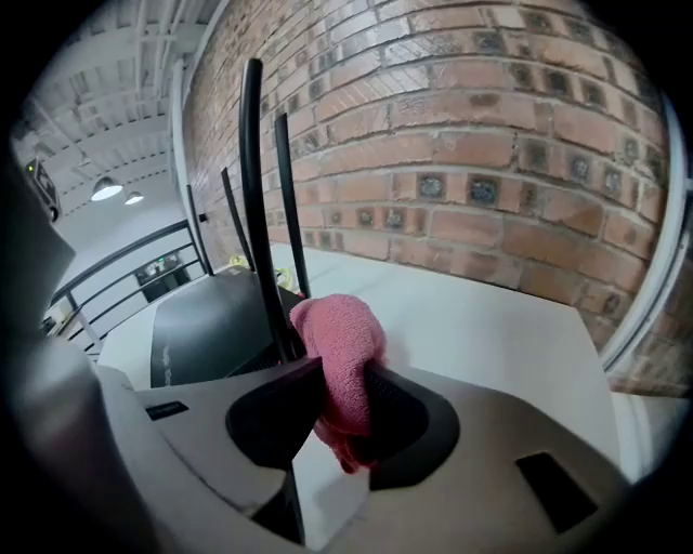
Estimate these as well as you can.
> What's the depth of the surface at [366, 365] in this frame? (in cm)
9.0
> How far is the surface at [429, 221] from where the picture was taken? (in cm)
25.9
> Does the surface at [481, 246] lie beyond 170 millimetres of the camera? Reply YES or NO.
YES
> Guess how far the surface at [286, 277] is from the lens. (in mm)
311
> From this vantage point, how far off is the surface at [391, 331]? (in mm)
185
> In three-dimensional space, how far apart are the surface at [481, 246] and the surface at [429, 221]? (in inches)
3.8
